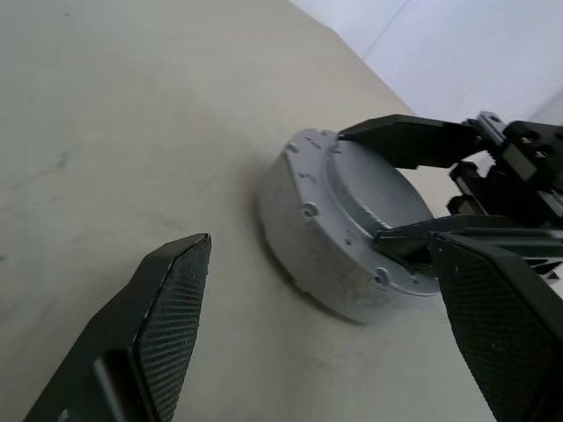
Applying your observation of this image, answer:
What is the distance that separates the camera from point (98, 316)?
0.063 metres

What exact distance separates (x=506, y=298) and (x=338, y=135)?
0.381 feet

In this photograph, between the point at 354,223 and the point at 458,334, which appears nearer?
the point at 458,334

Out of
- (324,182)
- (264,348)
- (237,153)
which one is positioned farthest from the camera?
(237,153)

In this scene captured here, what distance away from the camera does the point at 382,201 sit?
14.3 centimetres

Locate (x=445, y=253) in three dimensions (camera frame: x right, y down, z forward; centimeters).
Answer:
(4.5, 1.0, 9.4)

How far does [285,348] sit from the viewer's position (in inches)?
4.72

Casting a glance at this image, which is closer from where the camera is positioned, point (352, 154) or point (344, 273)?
point (344, 273)

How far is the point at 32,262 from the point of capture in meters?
0.089

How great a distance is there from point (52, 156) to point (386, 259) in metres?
0.124

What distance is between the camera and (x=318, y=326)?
0.445 feet

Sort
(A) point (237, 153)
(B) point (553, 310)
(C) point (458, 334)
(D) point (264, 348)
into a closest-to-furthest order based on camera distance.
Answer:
(B) point (553, 310) → (C) point (458, 334) → (D) point (264, 348) → (A) point (237, 153)

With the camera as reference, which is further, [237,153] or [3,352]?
[237,153]

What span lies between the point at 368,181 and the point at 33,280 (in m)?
0.121

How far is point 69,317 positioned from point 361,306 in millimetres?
98

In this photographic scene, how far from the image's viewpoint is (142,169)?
0.135m

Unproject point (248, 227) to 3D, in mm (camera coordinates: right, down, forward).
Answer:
(-14, 5, 149)

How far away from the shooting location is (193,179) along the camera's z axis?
14.9 cm

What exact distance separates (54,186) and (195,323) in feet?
0.211

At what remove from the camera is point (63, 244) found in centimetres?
9.7

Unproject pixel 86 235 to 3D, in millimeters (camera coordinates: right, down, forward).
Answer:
(-59, 6, 103)

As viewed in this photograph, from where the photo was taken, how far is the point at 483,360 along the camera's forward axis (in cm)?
7.4

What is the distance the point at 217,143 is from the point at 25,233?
0.102 m
